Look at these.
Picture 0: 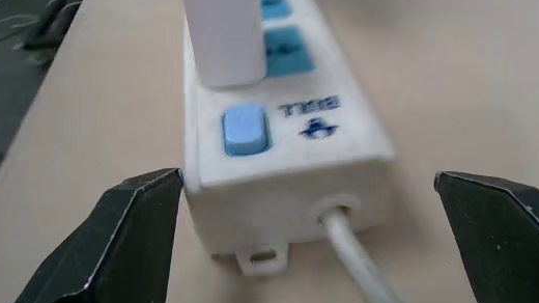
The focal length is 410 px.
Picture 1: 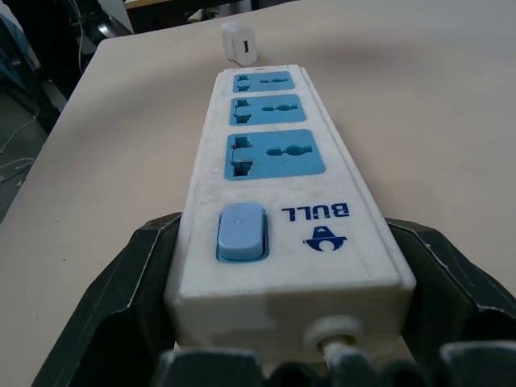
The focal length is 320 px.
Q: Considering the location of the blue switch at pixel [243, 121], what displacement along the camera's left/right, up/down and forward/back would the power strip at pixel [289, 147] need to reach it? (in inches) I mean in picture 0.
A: Left by 0.5 inches, up by 0.3 inches, forward by 0.2 inches.
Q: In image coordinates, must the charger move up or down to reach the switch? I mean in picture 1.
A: Down.
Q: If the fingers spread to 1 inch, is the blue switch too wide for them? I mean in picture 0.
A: No.
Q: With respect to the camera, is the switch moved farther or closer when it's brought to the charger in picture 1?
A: Farther.
